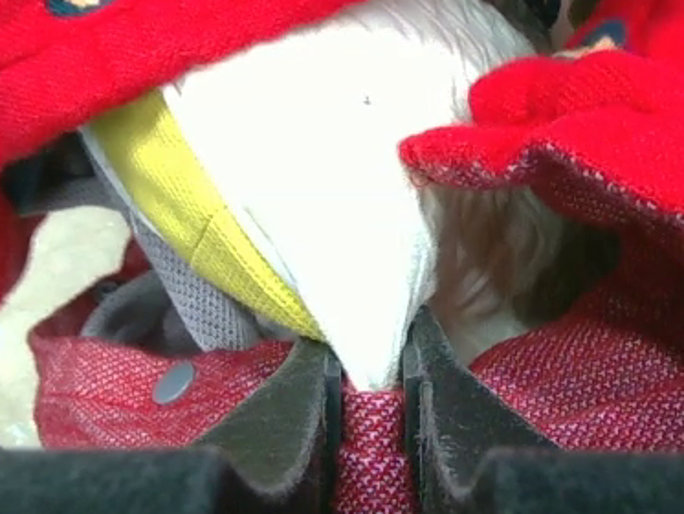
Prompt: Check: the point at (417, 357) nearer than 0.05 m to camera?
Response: No.

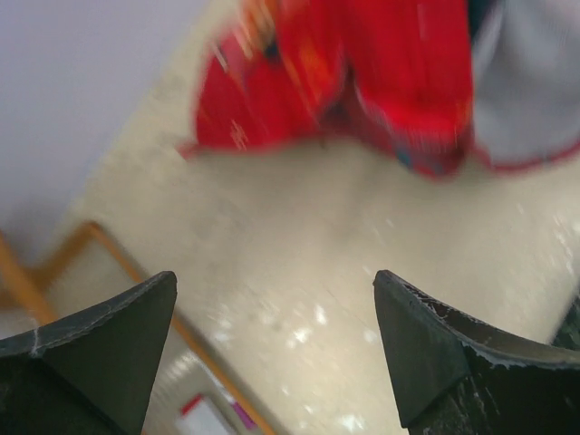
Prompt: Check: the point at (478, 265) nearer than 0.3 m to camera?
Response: No.

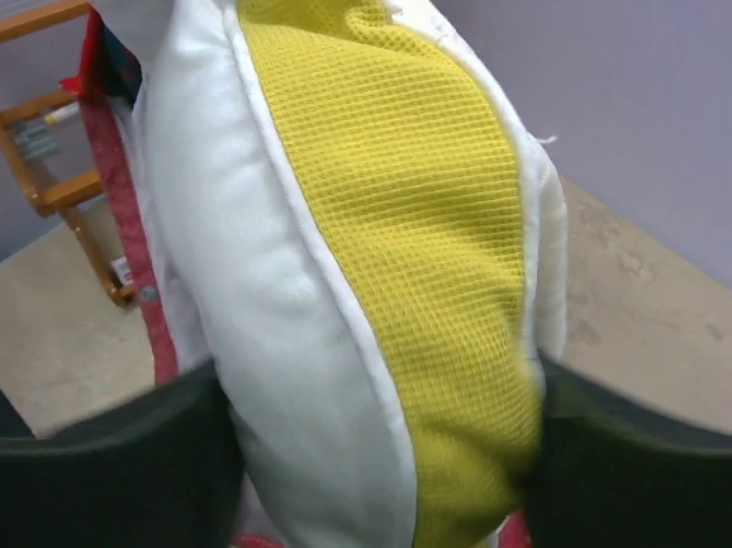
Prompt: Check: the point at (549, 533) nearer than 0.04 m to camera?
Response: No.

